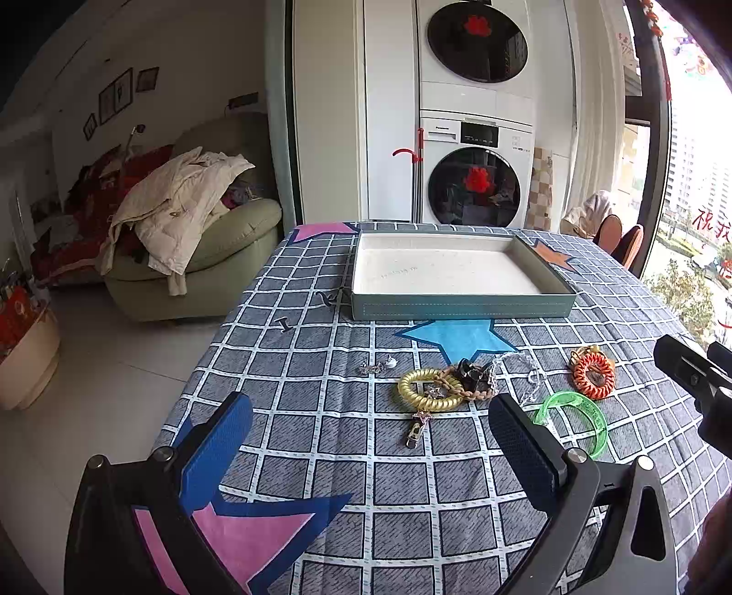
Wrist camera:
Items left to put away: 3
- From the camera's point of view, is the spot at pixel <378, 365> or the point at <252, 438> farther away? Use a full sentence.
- Of the pair the point at <252, 438> and the spot at pixel <378, 365>, the one farther out is the spot at pixel <378, 365>.
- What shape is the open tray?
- The open tray is rectangular.
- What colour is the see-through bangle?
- Bright green
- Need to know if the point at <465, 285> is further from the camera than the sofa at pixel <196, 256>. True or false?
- False.
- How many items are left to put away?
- 3 items
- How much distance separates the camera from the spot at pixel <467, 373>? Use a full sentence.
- Measured from the camera, the spot at pixel <467, 373> is 23.1 cm away.
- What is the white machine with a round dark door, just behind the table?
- A washing machine
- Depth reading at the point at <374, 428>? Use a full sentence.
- The image puts the point at <374, 428> at a depth of 20.8 cm.
